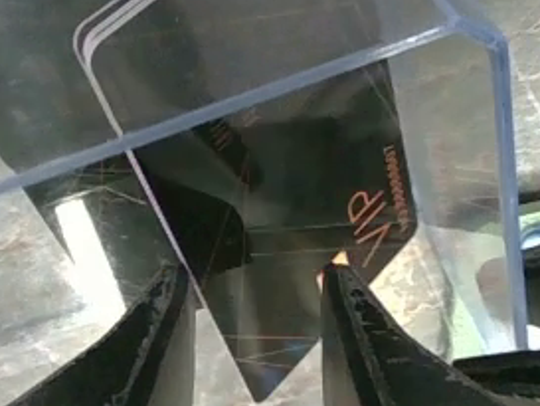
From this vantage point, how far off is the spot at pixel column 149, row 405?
Roughly 89 mm.
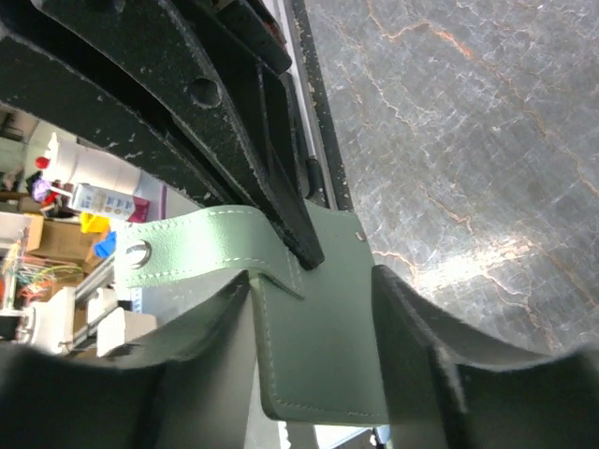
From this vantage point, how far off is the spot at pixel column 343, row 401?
Roughly 143 mm.
